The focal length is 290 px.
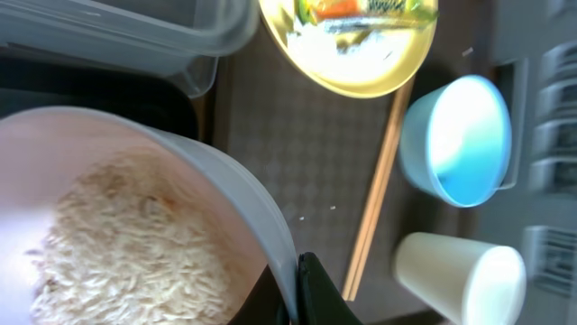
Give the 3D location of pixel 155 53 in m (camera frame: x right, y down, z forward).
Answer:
(-0.072, -0.058, 0.155)

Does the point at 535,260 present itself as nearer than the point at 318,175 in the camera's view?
No

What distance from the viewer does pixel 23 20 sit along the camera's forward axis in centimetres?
12.2

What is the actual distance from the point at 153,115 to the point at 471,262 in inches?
10.22

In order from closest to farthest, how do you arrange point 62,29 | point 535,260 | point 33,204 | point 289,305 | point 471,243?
point 289,305, point 33,204, point 62,29, point 471,243, point 535,260

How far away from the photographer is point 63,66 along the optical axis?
0.520 feet

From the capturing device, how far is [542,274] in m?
0.300

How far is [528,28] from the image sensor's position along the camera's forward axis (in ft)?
1.080

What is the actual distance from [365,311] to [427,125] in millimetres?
187

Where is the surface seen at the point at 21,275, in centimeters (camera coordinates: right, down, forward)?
(-9.6, 4.0, 10.4)

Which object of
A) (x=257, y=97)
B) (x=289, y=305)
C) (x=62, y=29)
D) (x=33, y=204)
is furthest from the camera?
(x=257, y=97)

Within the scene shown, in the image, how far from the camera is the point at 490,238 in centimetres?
34.3

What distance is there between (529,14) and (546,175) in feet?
0.601

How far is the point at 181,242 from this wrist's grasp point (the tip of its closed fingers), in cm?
5.0

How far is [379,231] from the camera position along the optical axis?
0.288 m

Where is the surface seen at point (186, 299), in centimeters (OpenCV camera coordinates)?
(-4.3, 5.6, 12.0)

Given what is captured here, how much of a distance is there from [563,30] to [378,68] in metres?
0.220

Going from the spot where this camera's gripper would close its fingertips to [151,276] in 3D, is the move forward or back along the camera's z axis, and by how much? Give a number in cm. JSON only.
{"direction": "forward", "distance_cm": 2.3}

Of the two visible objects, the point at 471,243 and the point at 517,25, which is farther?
the point at 517,25

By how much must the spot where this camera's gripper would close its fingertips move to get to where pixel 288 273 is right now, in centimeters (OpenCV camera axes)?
(0.0, -0.6, -2.0)

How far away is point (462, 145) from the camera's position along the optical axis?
1.049 feet

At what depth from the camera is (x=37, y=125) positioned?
87 mm

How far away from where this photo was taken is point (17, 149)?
0.089 m

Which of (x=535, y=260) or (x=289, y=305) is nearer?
(x=289, y=305)

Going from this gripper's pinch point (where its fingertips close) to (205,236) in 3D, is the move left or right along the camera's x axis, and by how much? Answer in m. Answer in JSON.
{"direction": "left", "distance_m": 0.034}

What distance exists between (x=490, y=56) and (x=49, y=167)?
434 mm

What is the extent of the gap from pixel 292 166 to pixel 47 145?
6.64 inches
